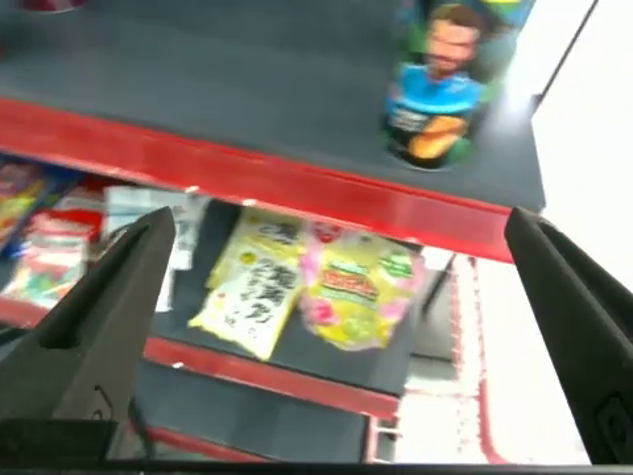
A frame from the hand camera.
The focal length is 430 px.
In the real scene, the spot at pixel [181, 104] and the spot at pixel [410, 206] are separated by 19.1 cm, point to point.
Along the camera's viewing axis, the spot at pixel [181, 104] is 33.7 cm out.
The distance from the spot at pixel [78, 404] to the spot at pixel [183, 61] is 36.5 cm.
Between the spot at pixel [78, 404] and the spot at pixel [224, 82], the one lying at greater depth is the spot at pixel [224, 82].
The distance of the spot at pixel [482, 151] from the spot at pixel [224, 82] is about 21.0 cm.
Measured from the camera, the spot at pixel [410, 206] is 30.2 cm away.
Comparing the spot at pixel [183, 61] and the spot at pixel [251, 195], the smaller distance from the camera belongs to the spot at pixel [251, 195].
